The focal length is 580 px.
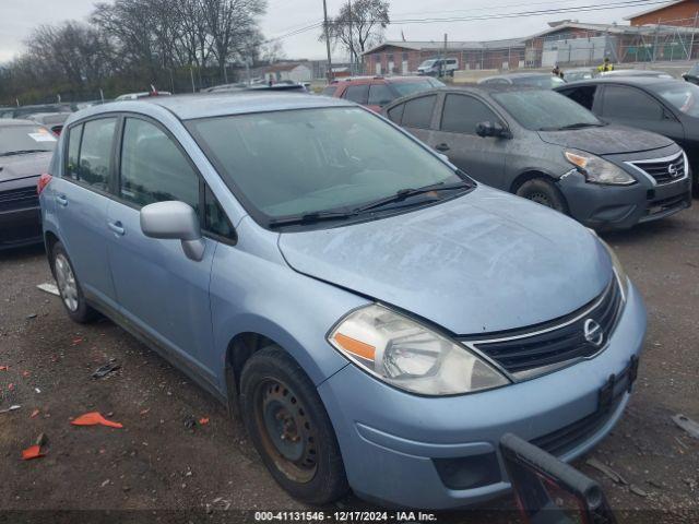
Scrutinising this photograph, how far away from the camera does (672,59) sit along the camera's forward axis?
34031 millimetres

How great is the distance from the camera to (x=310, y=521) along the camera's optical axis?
2.49 m

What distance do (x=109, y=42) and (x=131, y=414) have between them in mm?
56843

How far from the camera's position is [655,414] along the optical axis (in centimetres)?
307

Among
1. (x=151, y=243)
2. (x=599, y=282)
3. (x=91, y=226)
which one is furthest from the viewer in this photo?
(x=91, y=226)

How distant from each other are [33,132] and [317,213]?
7.13 metres

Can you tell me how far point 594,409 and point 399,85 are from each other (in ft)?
34.8

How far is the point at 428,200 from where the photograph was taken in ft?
10.1

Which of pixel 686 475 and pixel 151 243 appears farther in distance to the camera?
pixel 151 243

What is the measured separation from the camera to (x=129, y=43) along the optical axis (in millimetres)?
51250

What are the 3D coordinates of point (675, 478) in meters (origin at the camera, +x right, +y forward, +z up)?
(1.48, 2.62, -0.98)

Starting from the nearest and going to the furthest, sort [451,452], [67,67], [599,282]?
[451,452] < [599,282] < [67,67]

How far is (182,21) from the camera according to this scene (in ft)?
174

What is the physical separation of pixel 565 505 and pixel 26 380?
3.62 meters

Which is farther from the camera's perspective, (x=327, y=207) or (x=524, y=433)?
(x=327, y=207)

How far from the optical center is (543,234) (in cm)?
269

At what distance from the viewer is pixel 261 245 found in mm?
2545

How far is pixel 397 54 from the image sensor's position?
58.2m

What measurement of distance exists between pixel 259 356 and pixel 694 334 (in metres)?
3.07

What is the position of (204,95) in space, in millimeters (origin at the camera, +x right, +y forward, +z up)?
(-929, 3701, 1069)

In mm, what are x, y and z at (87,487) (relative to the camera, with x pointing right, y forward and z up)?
(-1278, 2816, -1101)

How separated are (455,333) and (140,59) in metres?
55.7

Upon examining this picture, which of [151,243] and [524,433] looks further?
[151,243]
